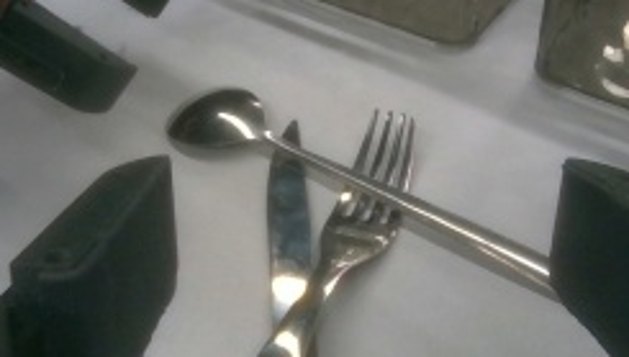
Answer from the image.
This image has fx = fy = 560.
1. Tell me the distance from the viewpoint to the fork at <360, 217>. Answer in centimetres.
19.6
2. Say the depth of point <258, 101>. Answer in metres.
0.243
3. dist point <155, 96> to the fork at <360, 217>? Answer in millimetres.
123
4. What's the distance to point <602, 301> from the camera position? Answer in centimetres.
8.7
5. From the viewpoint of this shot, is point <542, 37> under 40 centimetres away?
Yes
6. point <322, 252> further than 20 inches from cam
No
